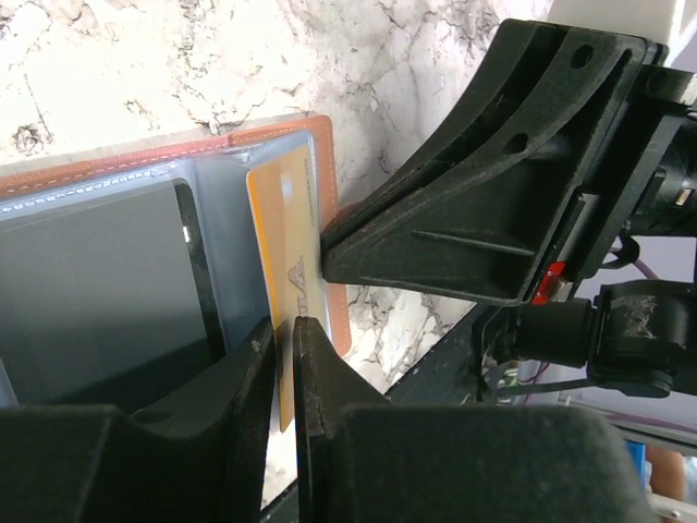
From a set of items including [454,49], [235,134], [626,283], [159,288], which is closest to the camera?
[159,288]

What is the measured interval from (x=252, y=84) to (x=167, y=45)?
0.111ft

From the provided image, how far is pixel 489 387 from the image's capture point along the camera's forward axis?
1.234 ft

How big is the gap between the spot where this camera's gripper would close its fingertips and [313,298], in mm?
31

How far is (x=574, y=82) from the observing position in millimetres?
161

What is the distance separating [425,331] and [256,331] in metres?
0.19

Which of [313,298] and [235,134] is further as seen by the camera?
[313,298]

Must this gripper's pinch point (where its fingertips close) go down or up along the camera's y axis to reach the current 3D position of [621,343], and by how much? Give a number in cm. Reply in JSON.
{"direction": "down", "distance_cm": 4.2}

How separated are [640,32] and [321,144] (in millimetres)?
117

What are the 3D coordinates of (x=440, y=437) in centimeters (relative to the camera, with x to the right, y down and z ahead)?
(0.6, 1.2, 3.3)

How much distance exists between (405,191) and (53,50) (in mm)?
124

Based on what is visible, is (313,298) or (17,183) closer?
(17,183)

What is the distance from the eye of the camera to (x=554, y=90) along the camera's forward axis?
0.17 m

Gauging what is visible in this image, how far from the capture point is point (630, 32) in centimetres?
17.3

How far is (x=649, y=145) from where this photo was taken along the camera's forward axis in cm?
16.7

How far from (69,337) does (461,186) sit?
13.1 cm

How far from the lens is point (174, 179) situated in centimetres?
12.7

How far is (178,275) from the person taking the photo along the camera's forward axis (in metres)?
0.13

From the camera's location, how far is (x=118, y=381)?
0.12m

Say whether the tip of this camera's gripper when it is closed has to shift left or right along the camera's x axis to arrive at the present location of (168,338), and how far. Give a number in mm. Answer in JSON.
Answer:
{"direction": "left", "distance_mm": 32}

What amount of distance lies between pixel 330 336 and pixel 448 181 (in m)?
0.08

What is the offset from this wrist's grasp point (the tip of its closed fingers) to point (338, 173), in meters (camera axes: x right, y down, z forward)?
(0.015, -0.058, 0.056)

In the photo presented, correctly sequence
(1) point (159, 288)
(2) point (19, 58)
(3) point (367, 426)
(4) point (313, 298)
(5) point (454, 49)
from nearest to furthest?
1. (3) point (367, 426)
2. (2) point (19, 58)
3. (1) point (159, 288)
4. (4) point (313, 298)
5. (5) point (454, 49)

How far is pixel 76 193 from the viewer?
10.7cm

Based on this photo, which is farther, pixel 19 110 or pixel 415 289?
pixel 415 289

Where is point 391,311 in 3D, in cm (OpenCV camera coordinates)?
(2.3, 2.7, 26.0)

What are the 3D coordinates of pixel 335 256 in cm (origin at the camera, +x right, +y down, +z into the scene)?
(-0.5, -0.2, 17.4)
